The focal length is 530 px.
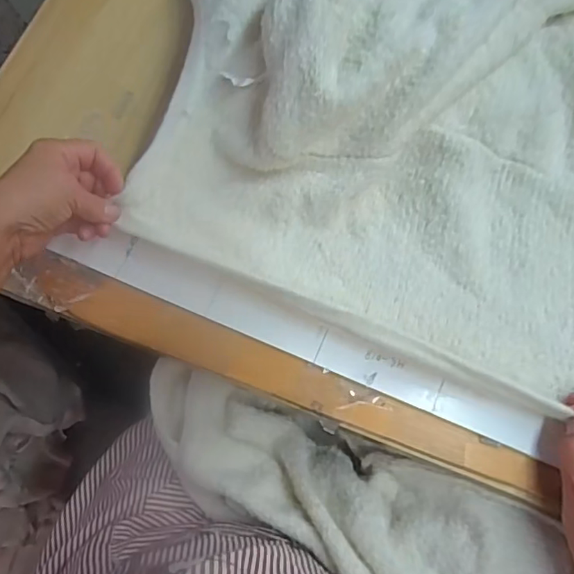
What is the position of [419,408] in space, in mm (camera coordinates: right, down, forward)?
(100, 99, 436)

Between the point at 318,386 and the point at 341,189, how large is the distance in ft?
0.547

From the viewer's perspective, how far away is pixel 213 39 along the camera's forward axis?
0.480 m

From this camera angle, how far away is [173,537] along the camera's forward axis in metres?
0.418

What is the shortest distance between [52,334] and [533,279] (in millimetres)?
821

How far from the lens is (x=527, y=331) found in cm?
46.3

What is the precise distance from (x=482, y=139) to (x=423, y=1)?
0.398ft

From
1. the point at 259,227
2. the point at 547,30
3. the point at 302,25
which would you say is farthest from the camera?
the point at 547,30

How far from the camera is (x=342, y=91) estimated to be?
0.430 meters

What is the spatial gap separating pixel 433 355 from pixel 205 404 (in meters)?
0.207

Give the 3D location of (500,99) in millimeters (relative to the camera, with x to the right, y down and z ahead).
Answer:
(172, -153, 505)

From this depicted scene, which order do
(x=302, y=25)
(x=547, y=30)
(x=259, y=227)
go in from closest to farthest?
(x=302, y=25) < (x=259, y=227) < (x=547, y=30)

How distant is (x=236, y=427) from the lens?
50.9 cm

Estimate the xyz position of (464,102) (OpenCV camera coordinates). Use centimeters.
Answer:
(14.1, -15.1, 49.8)

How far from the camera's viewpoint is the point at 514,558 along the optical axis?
419 millimetres

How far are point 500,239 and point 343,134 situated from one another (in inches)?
6.42

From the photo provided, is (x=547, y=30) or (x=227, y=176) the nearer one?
(x=227, y=176)

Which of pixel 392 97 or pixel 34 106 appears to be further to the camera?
pixel 34 106

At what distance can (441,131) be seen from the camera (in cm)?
49.5

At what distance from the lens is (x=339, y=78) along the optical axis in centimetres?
43.6

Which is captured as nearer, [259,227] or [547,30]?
[259,227]

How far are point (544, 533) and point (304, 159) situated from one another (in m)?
0.353

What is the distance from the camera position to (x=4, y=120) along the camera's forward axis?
499 mm
